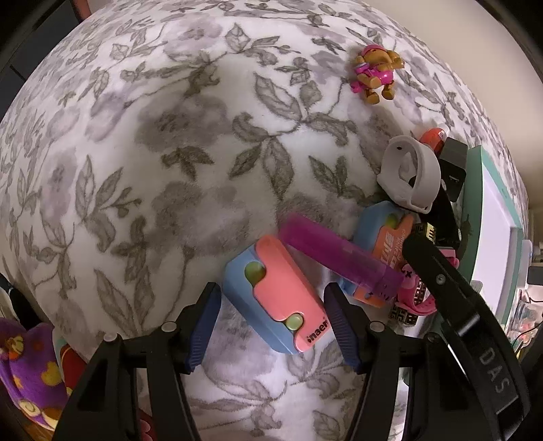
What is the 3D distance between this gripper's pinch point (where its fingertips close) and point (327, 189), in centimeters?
7.6

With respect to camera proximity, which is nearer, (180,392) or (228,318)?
(180,392)

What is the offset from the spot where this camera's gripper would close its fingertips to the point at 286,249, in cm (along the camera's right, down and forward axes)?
(1.0, -2.4, 0.0)

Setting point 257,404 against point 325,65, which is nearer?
point 257,404

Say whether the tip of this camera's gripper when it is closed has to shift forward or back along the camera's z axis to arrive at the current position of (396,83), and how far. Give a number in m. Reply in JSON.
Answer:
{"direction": "forward", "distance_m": 0.028}

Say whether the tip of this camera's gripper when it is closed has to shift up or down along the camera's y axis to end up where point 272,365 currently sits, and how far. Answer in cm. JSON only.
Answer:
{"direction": "down", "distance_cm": 5.7}

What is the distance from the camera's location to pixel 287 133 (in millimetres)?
137

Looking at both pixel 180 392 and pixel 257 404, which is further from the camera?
pixel 257 404

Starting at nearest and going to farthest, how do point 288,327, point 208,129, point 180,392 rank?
point 180,392, point 288,327, point 208,129

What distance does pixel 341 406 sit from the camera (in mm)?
128

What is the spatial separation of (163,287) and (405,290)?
0.503 ft

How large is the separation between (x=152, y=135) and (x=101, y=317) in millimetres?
143

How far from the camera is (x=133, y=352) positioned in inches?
2.29

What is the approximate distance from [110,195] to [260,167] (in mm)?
112

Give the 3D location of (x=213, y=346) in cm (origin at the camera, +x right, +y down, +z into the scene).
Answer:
(-3.8, 7.5, 12.0)

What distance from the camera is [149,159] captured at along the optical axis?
0.122 metres

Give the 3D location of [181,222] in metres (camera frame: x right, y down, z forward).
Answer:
(-0.056, -0.007, 0.124)

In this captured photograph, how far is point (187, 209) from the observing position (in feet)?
0.408

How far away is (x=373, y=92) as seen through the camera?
13.4cm

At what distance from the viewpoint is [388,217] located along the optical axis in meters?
0.123

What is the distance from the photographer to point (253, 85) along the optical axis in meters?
0.136

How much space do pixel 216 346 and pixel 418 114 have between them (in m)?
0.289

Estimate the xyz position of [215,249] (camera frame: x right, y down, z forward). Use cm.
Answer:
(-3.4, 1.0, 12.5)

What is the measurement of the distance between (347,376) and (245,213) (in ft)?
0.491

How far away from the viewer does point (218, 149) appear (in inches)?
5.09

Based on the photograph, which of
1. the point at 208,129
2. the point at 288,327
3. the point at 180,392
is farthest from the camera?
the point at 208,129

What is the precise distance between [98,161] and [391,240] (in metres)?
0.224
